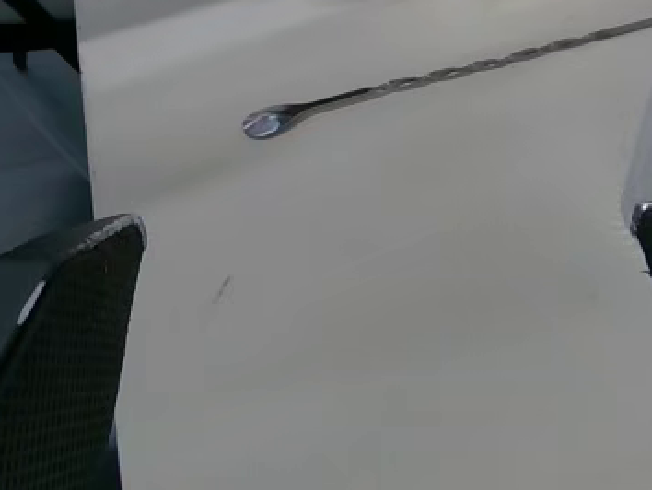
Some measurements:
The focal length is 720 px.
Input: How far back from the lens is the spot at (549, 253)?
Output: 267 mm
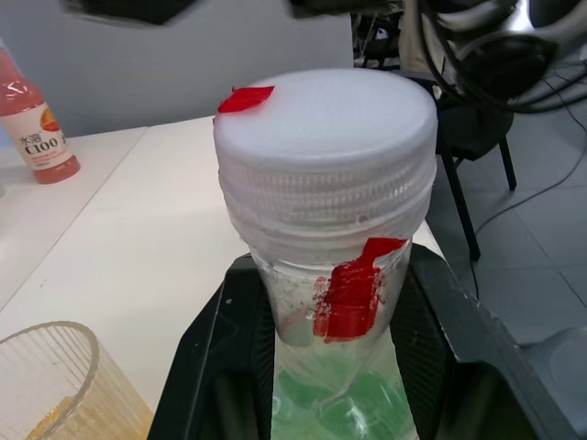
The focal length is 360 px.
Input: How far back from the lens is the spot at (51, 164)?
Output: 505 mm
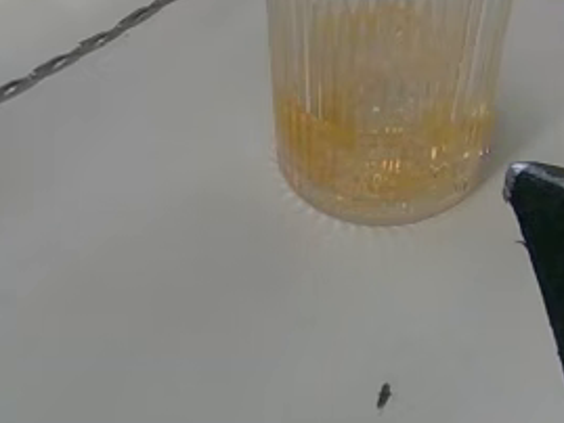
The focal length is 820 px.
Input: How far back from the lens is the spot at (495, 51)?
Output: 232 mm
